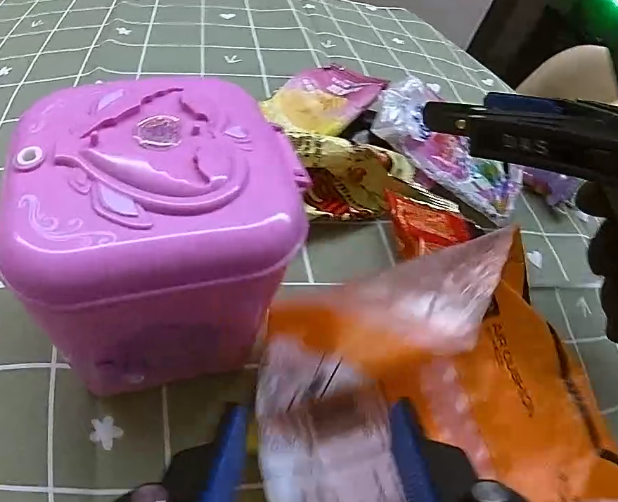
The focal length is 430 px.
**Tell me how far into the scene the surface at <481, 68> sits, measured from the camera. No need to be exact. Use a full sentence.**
Looking through the camera, the surface at <481, 68> is about 19 inches away.

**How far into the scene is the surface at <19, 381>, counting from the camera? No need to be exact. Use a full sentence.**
Looking through the camera, the surface at <19, 381> is about 6 inches away.

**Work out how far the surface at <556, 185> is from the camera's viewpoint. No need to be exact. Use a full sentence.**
Relative to the camera, the surface at <556, 185> sits at a depth of 12 inches.

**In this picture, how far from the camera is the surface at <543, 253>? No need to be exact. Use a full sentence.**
From where the picture was taken, the surface at <543, 253> is about 11 inches away.

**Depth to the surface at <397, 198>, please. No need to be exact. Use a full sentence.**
From the look of it, the surface at <397, 198> is 9 inches from the camera.

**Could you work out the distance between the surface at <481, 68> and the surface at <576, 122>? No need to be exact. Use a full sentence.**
The real-world distance between the surface at <481, 68> and the surface at <576, 122> is approximately 15 inches.

